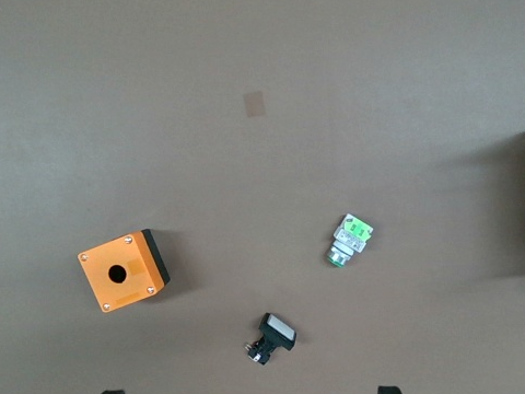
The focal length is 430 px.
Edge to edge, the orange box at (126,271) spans 87mm.
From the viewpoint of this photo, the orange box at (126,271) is 506mm away.
